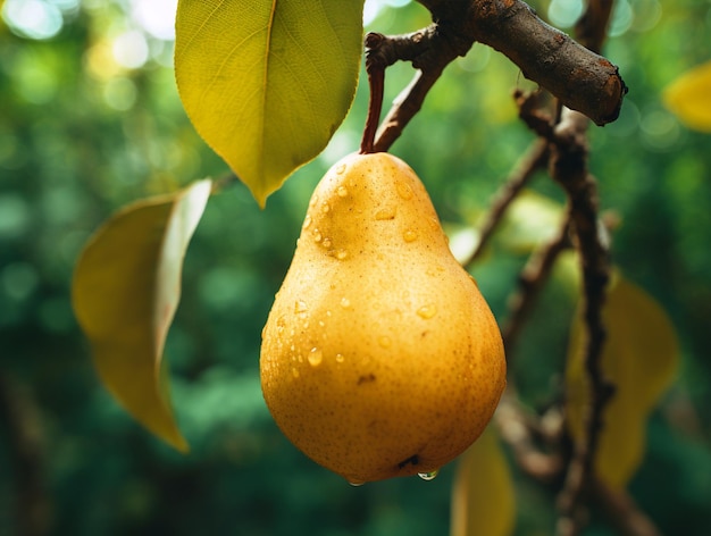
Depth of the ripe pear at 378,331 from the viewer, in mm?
256 mm
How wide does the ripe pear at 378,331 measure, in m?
0.061 m
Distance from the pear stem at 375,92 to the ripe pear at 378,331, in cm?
7.0 cm
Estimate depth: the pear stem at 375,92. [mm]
281 mm
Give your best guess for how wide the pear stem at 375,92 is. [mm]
3 mm
